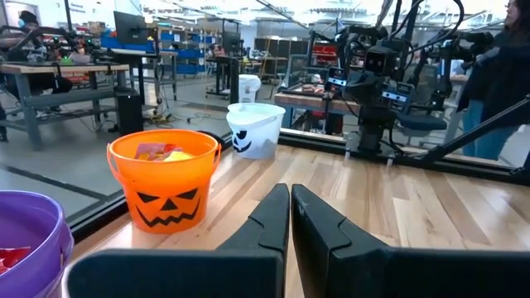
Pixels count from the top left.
The real width of the white bucket at (252, 118) is roughly 12.1 centimeters.
The orange bucket at (166, 185) is approximately 11.5 centimeters in width.
The white bucket at (252, 118) has a depth from the camera of 63.7 centimeters.
